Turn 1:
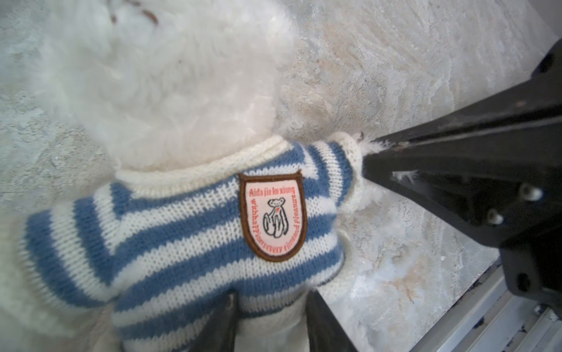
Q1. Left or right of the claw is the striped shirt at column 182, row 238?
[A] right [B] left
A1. B

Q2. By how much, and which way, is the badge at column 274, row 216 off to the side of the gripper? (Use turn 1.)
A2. 0.2 centimeters to the right

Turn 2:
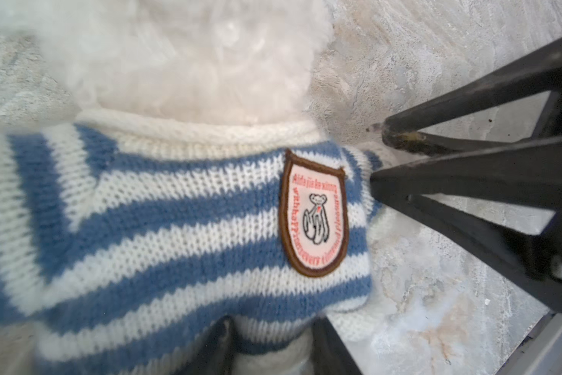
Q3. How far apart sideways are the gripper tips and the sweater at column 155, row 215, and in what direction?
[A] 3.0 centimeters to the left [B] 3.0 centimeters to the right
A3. A

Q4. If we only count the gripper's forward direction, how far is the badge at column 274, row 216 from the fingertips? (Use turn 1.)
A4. 1.0 centimeters

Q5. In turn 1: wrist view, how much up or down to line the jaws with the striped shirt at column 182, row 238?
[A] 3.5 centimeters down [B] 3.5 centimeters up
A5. B

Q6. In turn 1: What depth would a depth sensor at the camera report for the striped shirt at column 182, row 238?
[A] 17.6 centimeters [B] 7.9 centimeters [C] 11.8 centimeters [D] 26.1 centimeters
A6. B

